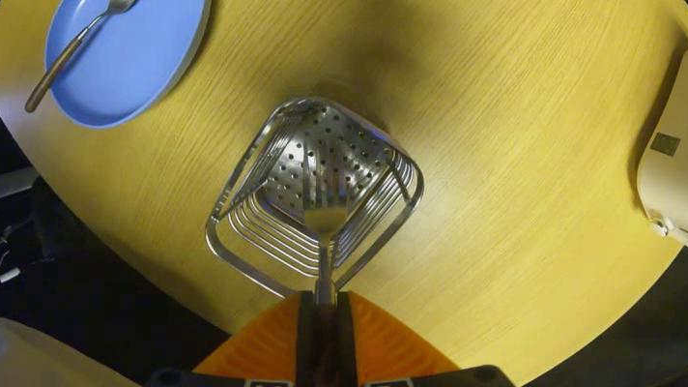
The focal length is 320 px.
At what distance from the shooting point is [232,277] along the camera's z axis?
27.8cm

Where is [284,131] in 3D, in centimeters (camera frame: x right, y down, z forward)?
(-4.1, -5.0, 21.4)

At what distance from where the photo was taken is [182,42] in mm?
201

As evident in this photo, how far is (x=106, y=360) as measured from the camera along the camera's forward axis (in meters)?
0.21

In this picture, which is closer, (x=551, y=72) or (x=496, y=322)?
(x=551, y=72)

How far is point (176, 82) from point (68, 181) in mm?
210

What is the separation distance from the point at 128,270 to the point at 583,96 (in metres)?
0.50

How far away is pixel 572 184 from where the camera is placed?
226 millimetres

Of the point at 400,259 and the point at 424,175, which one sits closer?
the point at 424,175

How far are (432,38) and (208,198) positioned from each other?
0.23 meters

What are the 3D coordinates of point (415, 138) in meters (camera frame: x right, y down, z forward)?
(0.052, -0.045, 0.225)

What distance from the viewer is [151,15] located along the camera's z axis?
19.4cm

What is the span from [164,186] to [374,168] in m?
0.18

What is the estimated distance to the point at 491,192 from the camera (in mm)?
234

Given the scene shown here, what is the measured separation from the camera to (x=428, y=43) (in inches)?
7.93

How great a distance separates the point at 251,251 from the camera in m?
0.27

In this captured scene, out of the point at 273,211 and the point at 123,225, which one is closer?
the point at 273,211

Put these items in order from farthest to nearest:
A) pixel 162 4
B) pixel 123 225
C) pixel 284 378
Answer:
pixel 123 225, pixel 162 4, pixel 284 378

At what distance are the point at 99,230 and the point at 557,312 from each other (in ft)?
1.73

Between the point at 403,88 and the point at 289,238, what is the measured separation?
0.16 metres

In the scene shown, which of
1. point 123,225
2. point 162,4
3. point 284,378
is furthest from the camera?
point 123,225

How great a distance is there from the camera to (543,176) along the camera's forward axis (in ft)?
0.74

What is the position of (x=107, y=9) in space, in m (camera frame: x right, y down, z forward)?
(-0.219, -0.194, 0.182)
